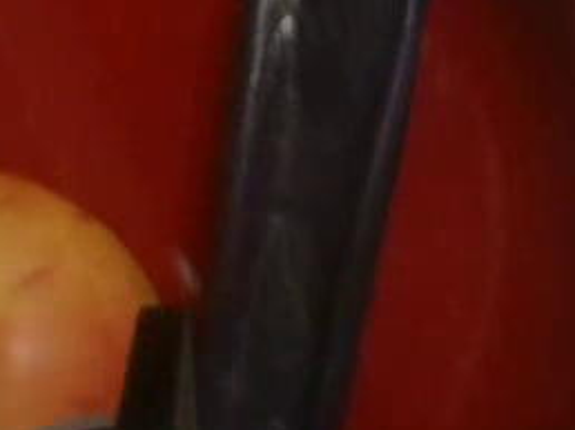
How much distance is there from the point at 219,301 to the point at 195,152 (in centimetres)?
4.7

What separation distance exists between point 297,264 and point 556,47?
71 mm

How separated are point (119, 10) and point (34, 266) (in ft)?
0.301

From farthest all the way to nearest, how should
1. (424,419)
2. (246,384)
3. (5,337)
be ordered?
(424,419) > (246,384) > (5,337)

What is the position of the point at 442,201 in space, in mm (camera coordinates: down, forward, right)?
(-3, 294, 34)

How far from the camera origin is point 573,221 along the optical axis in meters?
0.282

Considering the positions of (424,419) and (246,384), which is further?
(424,419)

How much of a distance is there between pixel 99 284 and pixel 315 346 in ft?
0.161

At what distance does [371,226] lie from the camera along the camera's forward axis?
27.0 centimetres

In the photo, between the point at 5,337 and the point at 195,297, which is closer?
the point at 5,337

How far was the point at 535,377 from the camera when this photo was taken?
28.3 cm

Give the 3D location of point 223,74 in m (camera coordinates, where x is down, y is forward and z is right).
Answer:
(-0.032, 0.301, -0.014)

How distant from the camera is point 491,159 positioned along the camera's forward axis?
0.963ft

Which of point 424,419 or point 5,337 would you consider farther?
point 424,419

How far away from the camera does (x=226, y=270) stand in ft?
0.876

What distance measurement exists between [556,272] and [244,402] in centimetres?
7.2

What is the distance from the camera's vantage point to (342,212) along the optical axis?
0.875ft

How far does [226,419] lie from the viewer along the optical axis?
261 millimetres

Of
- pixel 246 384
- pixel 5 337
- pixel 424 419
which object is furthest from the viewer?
pixel 424 419

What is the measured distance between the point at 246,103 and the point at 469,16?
5.8cm

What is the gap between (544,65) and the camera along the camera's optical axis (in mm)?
284

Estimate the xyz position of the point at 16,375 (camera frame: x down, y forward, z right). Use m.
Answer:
(0.027, 0.225, -0.045)

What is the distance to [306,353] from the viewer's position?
0.863 ft
